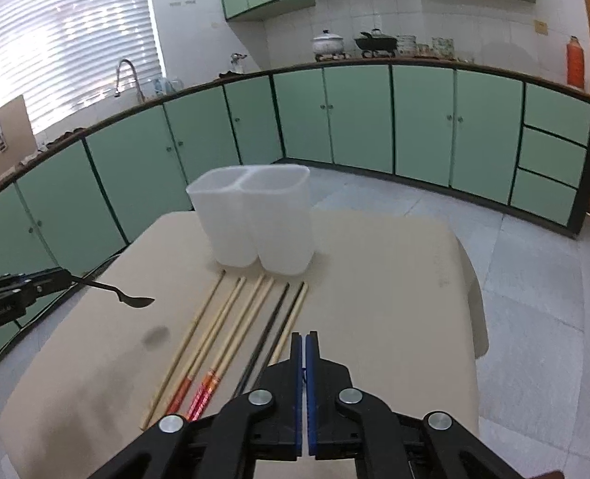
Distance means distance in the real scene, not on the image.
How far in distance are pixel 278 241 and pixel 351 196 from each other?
4.528ft

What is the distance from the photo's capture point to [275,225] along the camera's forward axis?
32.4 cm

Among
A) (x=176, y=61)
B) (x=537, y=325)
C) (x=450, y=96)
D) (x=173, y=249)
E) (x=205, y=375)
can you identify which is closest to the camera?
(x=205, y=375)

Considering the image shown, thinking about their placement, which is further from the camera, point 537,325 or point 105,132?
point 105,132

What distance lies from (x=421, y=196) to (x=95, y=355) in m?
1.655

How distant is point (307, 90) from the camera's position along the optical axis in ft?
5.896

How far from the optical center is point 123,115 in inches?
49.09

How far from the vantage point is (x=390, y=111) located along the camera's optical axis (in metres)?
1.502

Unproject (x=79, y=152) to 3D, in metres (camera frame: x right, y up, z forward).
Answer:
(-1.117, 0.484, 1.133)

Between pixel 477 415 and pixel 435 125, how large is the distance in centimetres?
154.2

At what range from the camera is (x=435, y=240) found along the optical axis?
381 mm

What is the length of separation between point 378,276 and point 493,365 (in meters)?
0.677

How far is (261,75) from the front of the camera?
1.866 metres

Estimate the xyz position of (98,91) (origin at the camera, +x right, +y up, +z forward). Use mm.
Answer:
(-1374, 1076, 1470)

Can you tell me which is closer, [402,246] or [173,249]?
[402,246]

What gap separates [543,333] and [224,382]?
3.446 feet

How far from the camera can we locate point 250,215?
0.328 meters

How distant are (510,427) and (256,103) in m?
2.245

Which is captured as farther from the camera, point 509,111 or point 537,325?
point 509,111

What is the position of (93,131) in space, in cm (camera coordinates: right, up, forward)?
(-105.2, 59.3, 115.6)

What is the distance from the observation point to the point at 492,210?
134.2 cm

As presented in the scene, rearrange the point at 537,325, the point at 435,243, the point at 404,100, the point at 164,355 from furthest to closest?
the point at 404,100 → the point at 537,325 → the point at 435,243 → the point at 164,355

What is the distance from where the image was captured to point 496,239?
1.136 m
